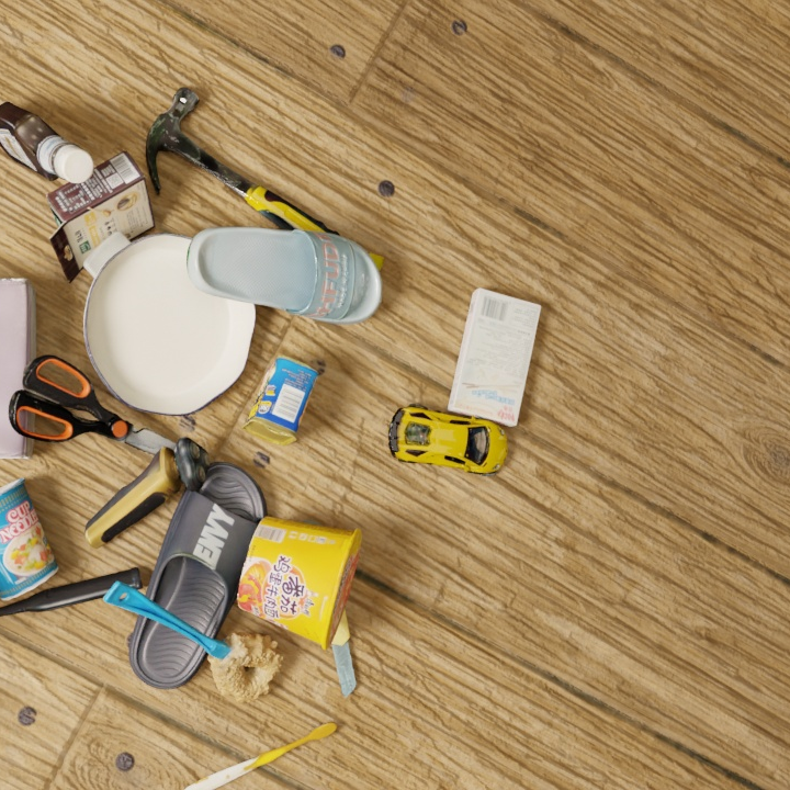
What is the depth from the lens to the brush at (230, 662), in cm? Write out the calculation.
Opposite edges: (104, 600), (280, 666)
Actual size across the view ≈ 20.5 cm
Size in the image = sqrt((280 - 104)^2 + (666 - 600)^2) = 188 px
Focal length ≈ 1010 px
Depth = focal length * actual size / size in the image = 1010 * 20.5 / 188 = 110.1 cm
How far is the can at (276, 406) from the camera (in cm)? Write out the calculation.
Opposite edges: (295, 360), (266, 441)
Actual size across the view ≈ 9.9 cm
Size in the image = sqrt((295 - 266)^2 + (441 - 360)^2) = 86 px
Depth = focal length * actual size / size in the image = 1010 * 9.9 / 86 = 116.3 cm
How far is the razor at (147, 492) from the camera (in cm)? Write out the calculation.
Opposite edges: (85, 524), (207, 453)
Actual size across the view ≈ 15.9 cm
Size in the image = sqrt((207 - 85)^2 + (524 - 453)^2) = 141 px
Depth = focal length * actual size / size in the image = 1010 * 15.9 / 141 = 113.9 cm
